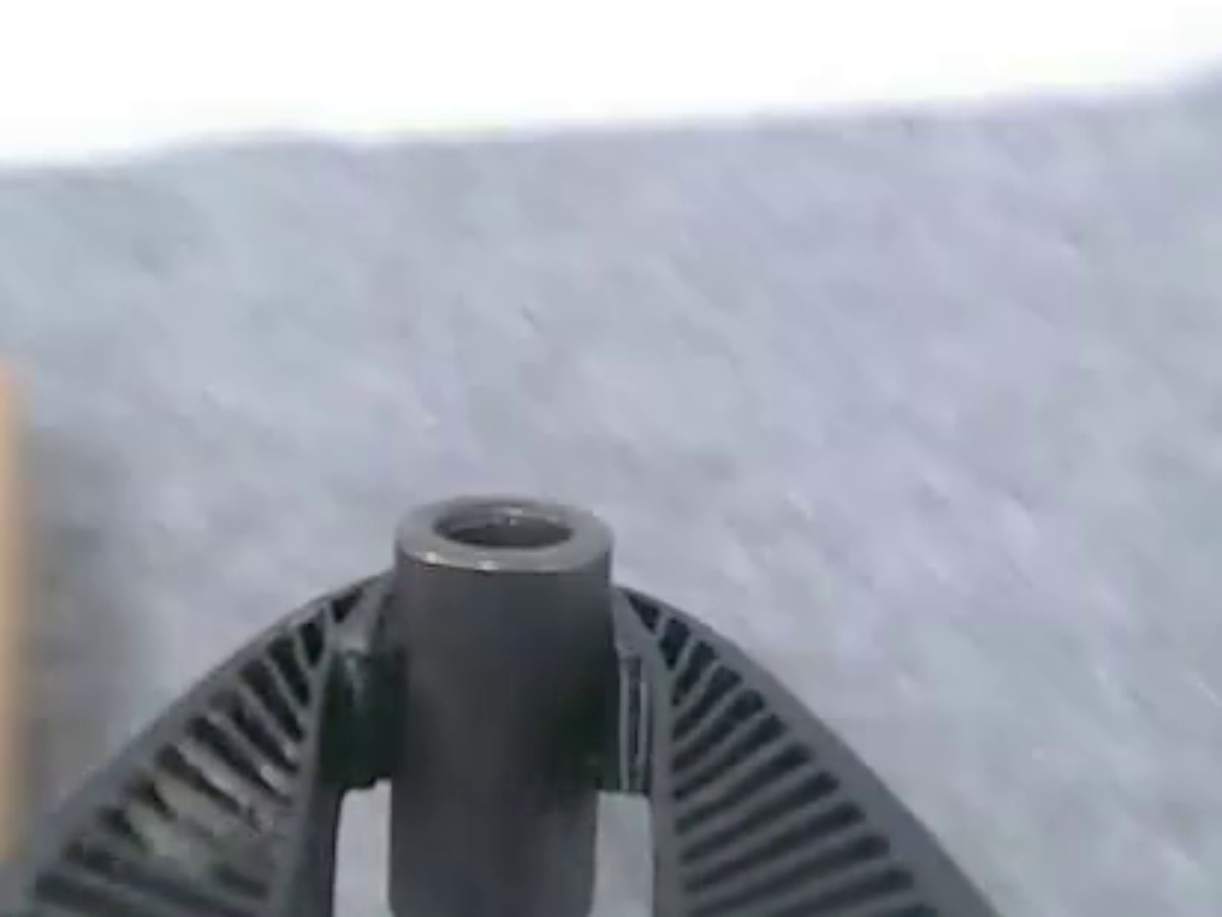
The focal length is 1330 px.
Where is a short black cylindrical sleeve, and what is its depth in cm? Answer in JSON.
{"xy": [493, 755], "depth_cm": 10.4}
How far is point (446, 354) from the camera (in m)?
0.328
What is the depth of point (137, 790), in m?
0.086
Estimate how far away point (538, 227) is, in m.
0.373
